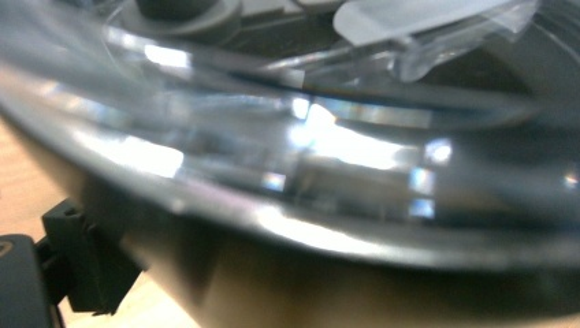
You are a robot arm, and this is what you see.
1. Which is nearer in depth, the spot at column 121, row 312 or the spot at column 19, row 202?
The spot at column 121, row 312
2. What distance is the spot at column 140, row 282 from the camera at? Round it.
19 centimeters
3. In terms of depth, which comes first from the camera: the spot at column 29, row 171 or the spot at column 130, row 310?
The spot at column 130, row 310
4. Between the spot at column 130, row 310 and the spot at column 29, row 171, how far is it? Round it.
14 centimeters
